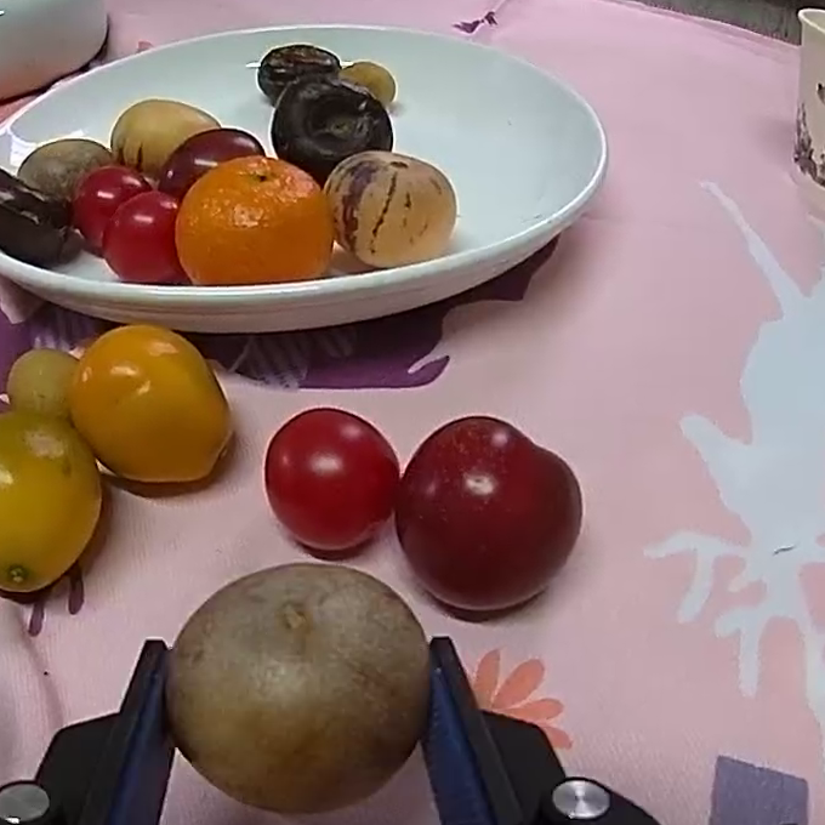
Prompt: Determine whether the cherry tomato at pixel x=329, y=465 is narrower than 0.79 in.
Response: No.

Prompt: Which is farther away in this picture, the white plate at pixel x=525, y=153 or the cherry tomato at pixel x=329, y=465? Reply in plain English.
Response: The white plate, by depth.

